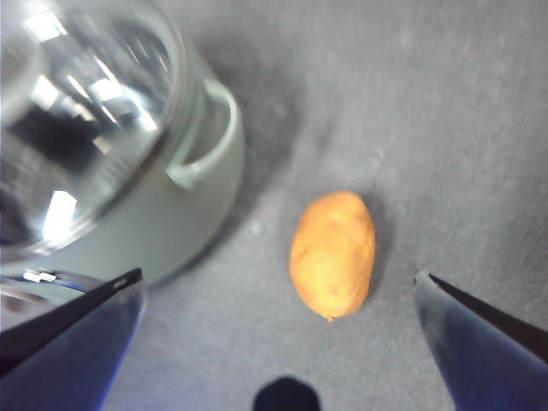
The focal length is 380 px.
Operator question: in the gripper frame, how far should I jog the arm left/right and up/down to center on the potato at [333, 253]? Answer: 37 mm to the right, 57 mm down
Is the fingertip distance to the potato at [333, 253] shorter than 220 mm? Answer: Yes
